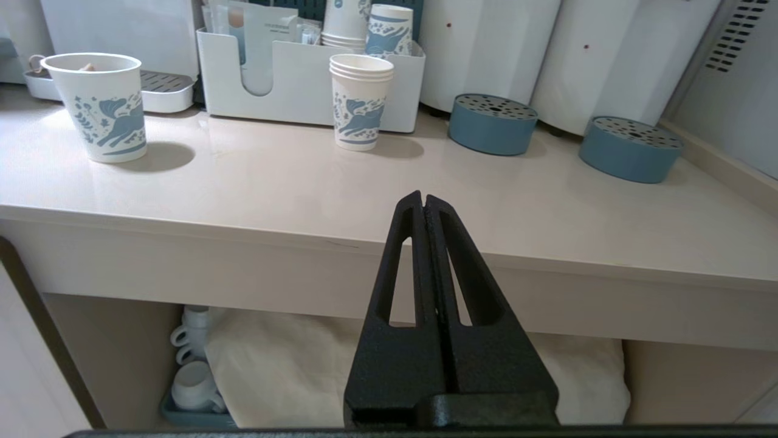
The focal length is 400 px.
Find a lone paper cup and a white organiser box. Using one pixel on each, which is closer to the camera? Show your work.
Lone paper cup: pixel (101, 107), depth: about 35.9 cm
White organiser box: pixel (292, 85), depth: about 50.6 cm
Depths: 35.9 < 50.6
Answer: lone paper cup
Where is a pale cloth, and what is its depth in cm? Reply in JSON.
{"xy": [292, 365], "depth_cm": 62.0}
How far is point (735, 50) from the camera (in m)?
0.638
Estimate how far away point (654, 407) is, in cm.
63.9
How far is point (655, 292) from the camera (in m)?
0.378
